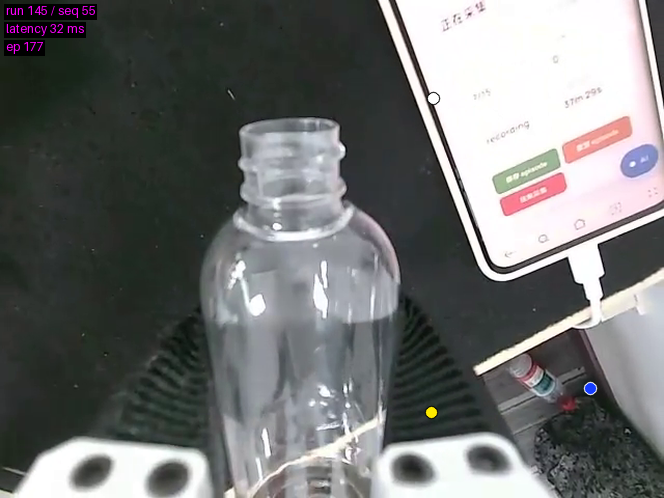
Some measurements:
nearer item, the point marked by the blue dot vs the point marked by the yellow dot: point marked by the yellow dot
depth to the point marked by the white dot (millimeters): 158
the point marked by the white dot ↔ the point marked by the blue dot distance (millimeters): 1471
